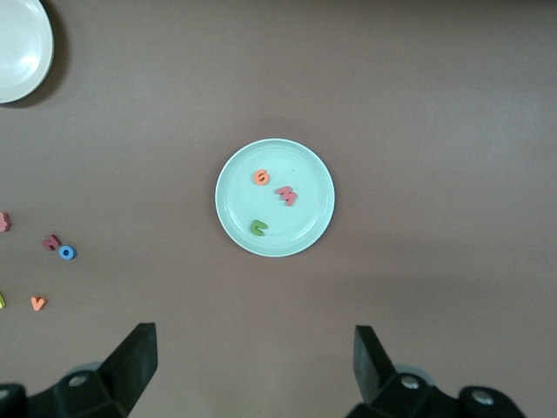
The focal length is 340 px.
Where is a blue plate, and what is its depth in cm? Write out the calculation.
Position in the image: (297, 225)
Endpoints: (233, 155), (316, 239)
Apparent size = √((316 - 233)² + (239 - 155)²) = 118 px
Physical size ≈ 19.8 cm
Distance from the camera = focal length · physical size / apparent size = 340 · 19.8 / 118 = 57.1 cm
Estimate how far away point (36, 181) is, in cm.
57.7
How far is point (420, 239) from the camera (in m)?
0.60
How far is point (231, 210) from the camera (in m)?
0.58
